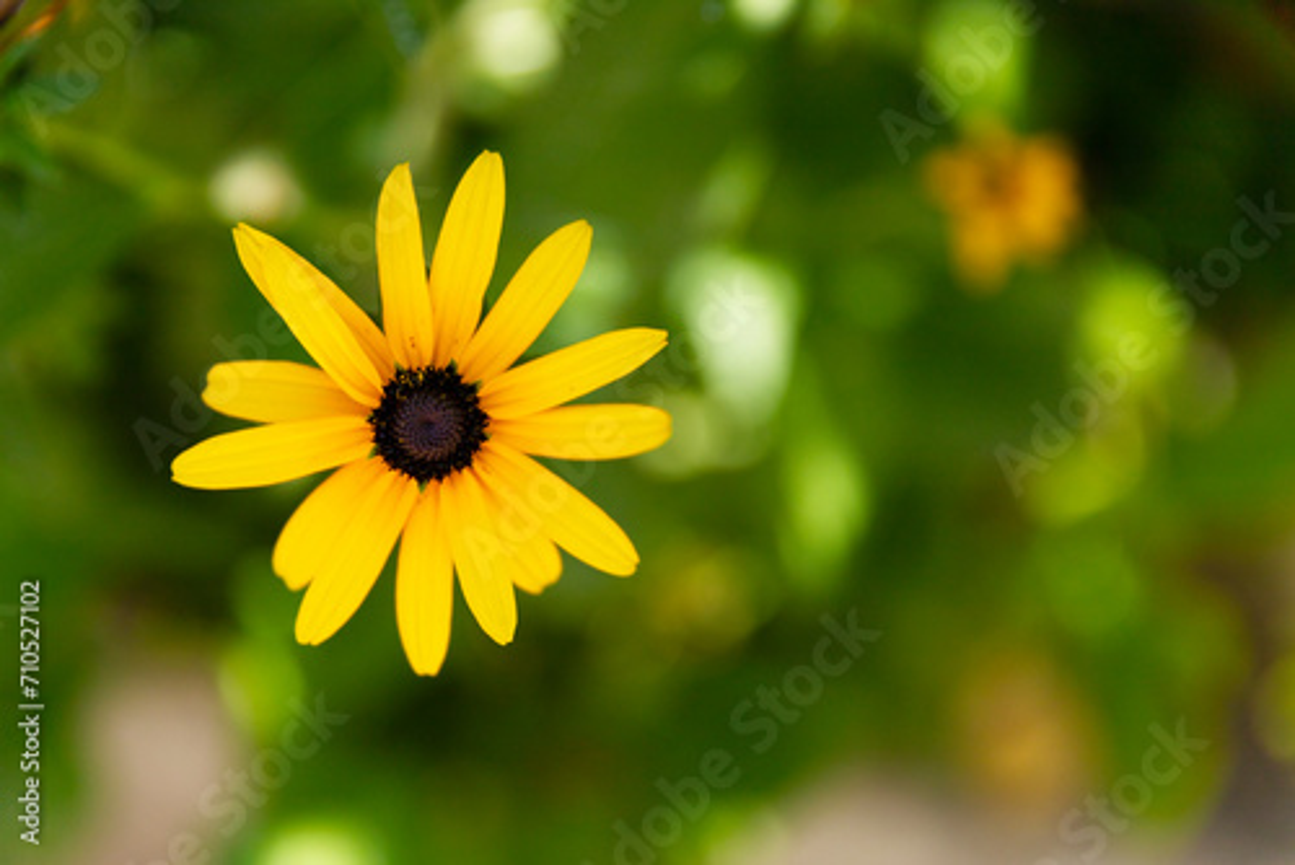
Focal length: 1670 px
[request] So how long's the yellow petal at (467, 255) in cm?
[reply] About 2.8 cm
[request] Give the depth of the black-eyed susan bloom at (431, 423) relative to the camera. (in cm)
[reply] About 23.7 cm
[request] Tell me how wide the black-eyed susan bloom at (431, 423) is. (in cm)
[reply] About 6.9 cm
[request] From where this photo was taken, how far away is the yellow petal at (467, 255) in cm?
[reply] About 21.4 cm
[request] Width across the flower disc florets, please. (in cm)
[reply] About 1.6 cm
